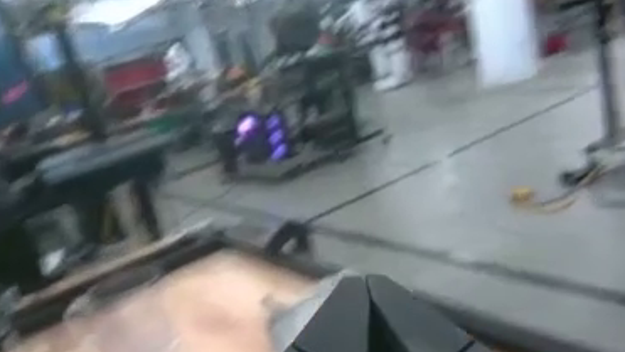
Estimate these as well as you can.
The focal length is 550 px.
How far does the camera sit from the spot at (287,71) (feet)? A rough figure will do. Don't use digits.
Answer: seventeen feet
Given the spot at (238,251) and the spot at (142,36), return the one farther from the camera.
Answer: the spot at (142,36)
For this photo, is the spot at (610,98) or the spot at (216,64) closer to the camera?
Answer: the spot at (610,98)
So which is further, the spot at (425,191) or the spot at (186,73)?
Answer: the spot at (186,73)
